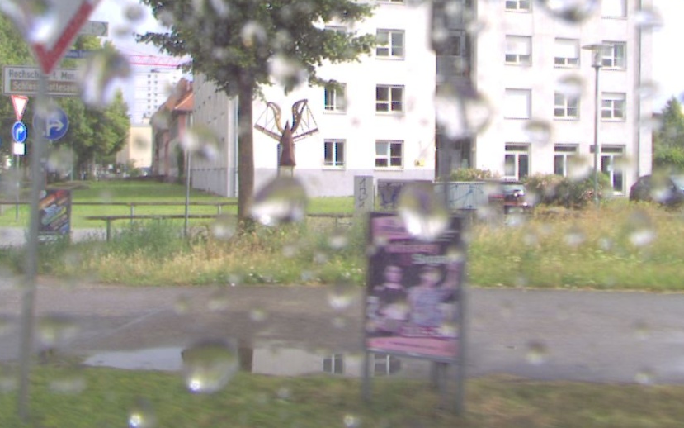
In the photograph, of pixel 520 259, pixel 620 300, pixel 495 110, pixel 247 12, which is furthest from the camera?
pixel 495 110

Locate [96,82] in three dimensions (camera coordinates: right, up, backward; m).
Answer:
(-4.34, 2.24, -14.28)

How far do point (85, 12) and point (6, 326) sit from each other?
4.27 metres

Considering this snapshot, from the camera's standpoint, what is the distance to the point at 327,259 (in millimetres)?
11839

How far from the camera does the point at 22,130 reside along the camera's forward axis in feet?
79.9

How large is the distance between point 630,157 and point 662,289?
3661cm

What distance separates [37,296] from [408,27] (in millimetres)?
33332

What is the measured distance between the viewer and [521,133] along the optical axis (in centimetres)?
4275

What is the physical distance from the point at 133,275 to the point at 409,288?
723cm

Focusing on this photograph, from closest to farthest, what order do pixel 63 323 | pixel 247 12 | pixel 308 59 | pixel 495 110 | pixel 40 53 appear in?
pixel 40 53, pixel 63 323, pixel 247 12, pixel 308 59, pixel 495 110

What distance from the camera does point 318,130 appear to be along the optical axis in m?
39.9

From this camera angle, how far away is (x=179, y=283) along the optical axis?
10.9 m

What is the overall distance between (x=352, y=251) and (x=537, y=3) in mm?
34182

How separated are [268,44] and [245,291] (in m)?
4.22

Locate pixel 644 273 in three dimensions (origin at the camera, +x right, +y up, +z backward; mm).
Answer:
(3945, -732, -10581)

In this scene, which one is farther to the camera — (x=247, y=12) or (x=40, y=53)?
(x=247, y=12)

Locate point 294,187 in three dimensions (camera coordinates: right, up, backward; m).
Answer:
(-2.15, 1.15, -36.55)

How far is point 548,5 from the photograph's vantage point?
140ft

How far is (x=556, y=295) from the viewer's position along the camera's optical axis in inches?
398

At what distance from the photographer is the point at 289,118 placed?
39603 millimetres

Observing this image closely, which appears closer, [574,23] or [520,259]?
[520,259]

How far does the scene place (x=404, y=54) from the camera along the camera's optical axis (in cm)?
4107
